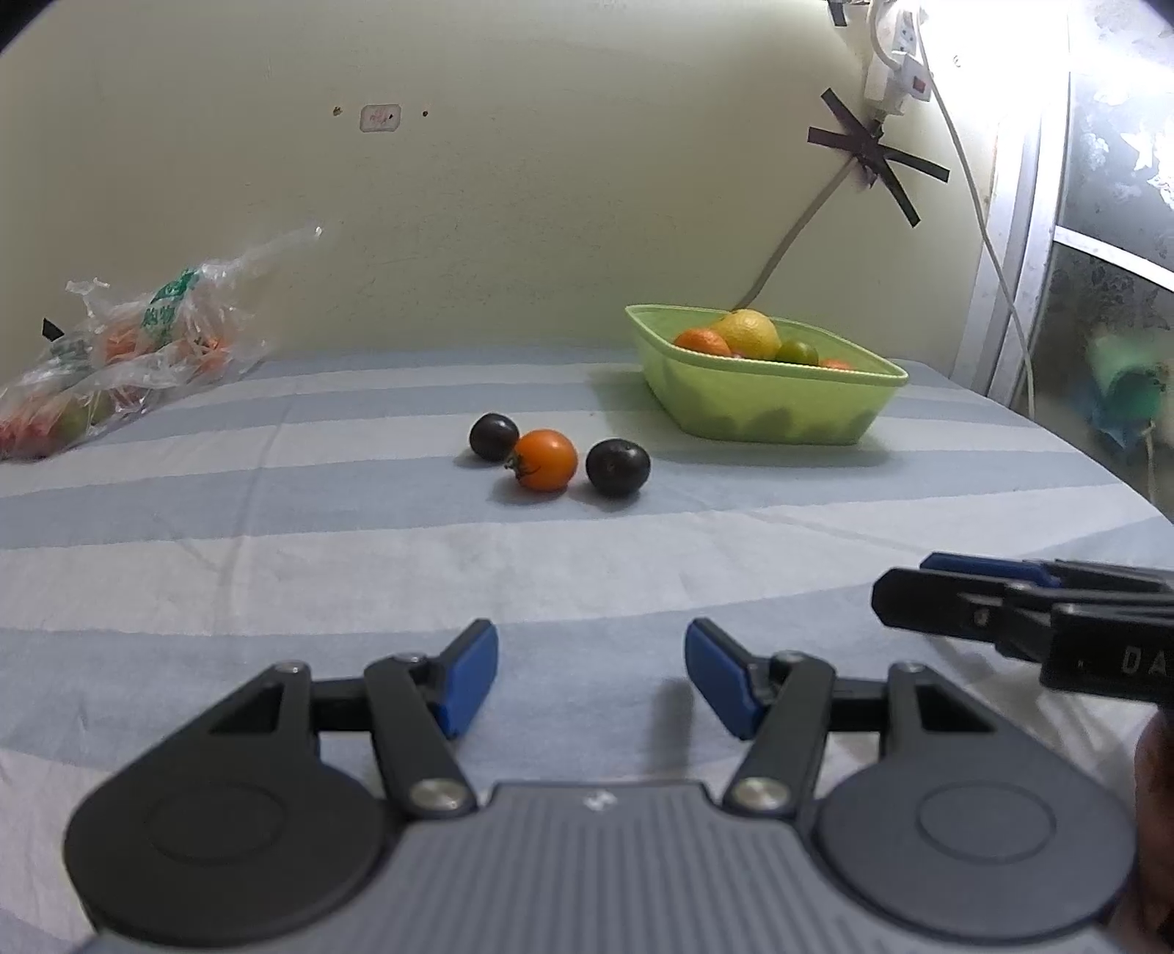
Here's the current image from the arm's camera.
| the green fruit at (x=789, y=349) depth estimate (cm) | 34.2 |
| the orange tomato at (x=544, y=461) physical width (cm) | 3.0 |
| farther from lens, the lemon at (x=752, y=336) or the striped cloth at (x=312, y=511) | lemon |
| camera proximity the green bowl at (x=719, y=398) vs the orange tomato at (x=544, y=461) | orange tomato |
